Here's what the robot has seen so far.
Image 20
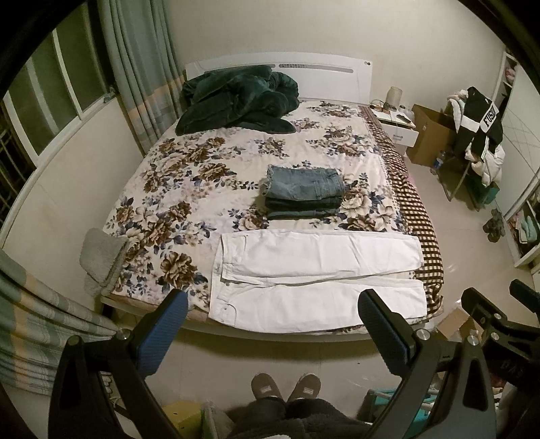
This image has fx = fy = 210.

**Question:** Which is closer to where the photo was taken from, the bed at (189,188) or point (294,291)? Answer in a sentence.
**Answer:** That would be point (294,291).

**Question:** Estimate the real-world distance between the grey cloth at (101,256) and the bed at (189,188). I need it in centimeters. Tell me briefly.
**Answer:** Just about 50.6 cm.

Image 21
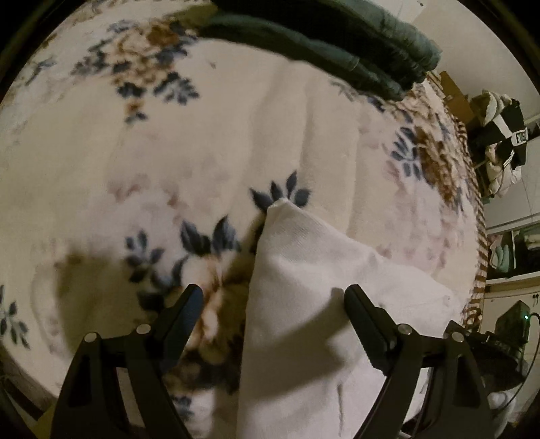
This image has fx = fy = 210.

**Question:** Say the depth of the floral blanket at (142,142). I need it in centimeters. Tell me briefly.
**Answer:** Somewhere near 12.0 cm.

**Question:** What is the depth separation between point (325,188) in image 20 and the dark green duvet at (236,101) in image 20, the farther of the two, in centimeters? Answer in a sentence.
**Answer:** That's about 38.0 cm.

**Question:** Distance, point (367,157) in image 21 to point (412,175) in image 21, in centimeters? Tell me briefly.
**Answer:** Around 8.1 cm, point to point.

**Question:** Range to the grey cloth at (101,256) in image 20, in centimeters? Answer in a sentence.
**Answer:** It's about 63.9 cm away.

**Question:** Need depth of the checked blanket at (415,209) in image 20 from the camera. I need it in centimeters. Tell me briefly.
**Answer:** Looks like 73.5 cm.

